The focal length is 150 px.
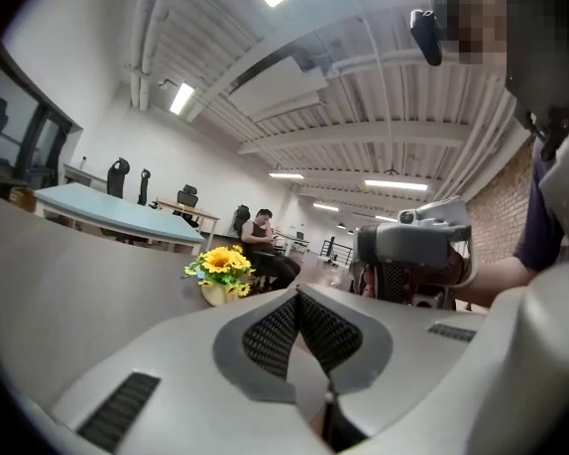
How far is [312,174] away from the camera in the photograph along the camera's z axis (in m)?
4.217

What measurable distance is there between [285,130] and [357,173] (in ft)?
6.793

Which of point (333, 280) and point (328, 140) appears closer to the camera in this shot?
point (328, 140)

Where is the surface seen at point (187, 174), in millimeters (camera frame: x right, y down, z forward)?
(-2451, -1262, 3279)

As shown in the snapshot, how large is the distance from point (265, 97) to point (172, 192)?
3060 millimetres

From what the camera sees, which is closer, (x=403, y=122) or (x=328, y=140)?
(x=403, y=122)

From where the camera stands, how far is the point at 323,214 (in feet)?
17.628

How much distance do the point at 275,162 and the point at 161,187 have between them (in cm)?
336.9

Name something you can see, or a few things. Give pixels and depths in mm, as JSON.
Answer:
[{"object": "flower pot", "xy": [221, 272], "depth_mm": 401}]

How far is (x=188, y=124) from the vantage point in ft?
9.309

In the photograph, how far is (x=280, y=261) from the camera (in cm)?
169.5

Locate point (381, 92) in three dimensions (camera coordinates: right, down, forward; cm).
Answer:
(116.3, -162.4, 116.3)

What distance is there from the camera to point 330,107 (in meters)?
1.759

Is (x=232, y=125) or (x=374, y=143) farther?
(x=232, y=125)

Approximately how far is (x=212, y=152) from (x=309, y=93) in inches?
123.93

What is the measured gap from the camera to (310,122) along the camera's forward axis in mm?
2253

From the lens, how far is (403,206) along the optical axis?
3799mm

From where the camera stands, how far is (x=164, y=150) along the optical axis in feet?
8.809
